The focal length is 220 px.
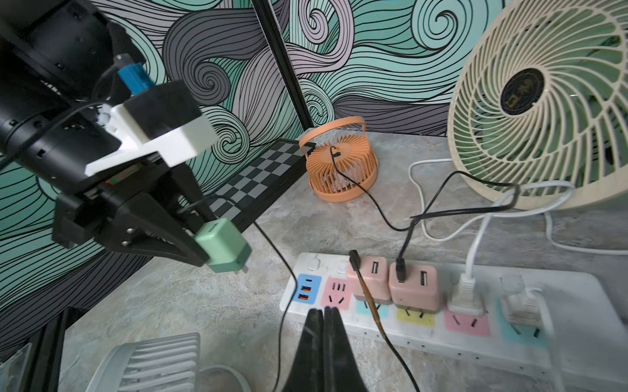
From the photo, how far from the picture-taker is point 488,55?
0.281 metres

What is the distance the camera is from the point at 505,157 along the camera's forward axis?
259 millimetres

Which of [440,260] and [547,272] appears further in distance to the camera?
[440,260]

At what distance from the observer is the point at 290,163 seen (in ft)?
1.741

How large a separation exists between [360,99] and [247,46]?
1.103ft

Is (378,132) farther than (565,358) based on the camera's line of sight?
Yes

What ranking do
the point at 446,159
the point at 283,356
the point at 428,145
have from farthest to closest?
1. the point at 428,145
2. the point at 446,159
3. the point at 283,356

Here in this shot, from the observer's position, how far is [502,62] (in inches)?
10.20

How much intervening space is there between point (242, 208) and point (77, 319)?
428 mm

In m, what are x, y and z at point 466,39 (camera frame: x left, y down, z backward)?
(-0.243, -0.237, -0.362)

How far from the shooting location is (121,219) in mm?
168

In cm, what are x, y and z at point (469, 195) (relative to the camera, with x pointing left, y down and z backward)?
(-22.6, 0.3, -33.2)

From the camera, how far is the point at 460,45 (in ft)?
1.222

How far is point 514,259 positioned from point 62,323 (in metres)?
0.809

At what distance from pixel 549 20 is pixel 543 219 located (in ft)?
0.668

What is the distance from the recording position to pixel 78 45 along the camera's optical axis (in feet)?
0.513

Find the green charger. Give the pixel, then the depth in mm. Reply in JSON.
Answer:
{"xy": [223, 245], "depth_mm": 198}

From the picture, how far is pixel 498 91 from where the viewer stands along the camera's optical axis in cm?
26.4
